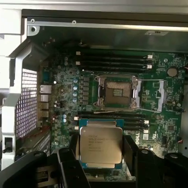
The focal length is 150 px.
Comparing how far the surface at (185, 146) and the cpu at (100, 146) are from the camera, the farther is the surface at (185, 146).
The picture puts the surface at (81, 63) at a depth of 333 mm.
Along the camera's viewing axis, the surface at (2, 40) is 349 mm out.
